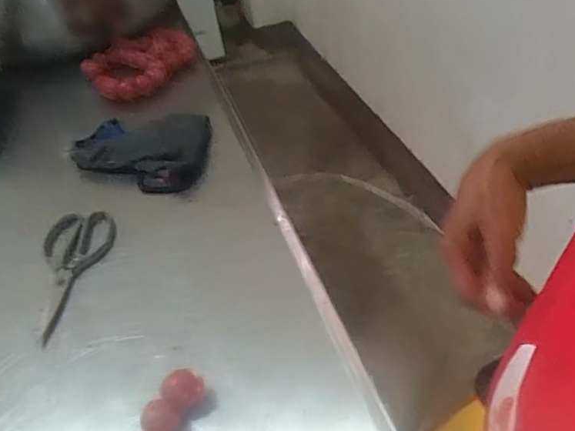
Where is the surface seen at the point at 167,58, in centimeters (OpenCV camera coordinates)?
(-22.7, -29.7, 97.3)

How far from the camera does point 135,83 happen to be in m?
0.946

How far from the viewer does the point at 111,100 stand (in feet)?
3.152

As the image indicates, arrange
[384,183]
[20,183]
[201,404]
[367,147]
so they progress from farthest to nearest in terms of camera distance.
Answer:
[367,147]
[384,183]
[20,183]
[201,404]

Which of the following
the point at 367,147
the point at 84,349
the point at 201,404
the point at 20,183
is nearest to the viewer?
the point at 201,404

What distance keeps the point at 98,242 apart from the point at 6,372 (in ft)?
0.629

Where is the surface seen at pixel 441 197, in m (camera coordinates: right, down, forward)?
(0.520, -0.061, 1.726)

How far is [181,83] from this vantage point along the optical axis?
97.2cm

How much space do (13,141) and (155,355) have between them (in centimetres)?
58.1

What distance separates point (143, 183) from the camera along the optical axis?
0.779 metres

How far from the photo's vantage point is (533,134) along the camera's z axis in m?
0.424

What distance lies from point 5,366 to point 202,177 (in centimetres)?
35.3

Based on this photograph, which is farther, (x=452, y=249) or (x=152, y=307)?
(x=152, y=307)

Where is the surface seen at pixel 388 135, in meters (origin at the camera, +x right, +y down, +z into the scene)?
(0.401, -0.317, 2.031)

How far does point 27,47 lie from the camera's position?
1.056 meters

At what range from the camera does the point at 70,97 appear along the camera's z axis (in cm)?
105.2

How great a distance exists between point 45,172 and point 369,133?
137.1 centimetres

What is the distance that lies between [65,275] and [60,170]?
1.059 feet

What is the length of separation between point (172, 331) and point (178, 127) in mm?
357

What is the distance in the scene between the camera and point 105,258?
2.229ft

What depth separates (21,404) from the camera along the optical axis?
21.88 inches

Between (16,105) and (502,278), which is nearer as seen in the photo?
(502,278)

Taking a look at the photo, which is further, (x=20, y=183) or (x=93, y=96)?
(x=93, y=96)
